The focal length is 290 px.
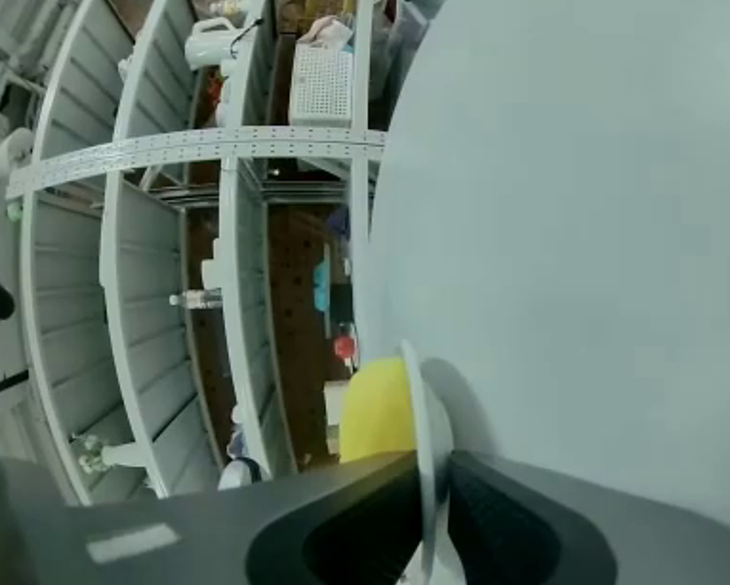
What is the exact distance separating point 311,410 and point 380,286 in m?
1.532

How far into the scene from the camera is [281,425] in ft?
4.831

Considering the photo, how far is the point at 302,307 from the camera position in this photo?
1576mm

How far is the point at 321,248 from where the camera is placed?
1.576m

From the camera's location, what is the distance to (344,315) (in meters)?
1.050

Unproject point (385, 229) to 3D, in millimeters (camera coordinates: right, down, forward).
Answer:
(17, -53, 241)

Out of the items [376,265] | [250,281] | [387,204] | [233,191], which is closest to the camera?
[387,204]

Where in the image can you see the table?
(723, 212)

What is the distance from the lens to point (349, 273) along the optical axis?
1.055m

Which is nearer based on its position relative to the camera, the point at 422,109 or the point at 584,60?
the point at 584,60

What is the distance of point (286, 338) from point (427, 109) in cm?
153.1

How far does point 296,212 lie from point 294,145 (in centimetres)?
65.5

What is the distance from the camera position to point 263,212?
1.454m

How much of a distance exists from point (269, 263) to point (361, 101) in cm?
91.3

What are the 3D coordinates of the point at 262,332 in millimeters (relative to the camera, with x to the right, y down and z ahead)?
(-488, 183, 1370)

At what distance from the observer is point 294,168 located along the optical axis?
1.496 metres

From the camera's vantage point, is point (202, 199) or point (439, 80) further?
point (202, 199)

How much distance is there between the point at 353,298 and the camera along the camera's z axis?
1.037m
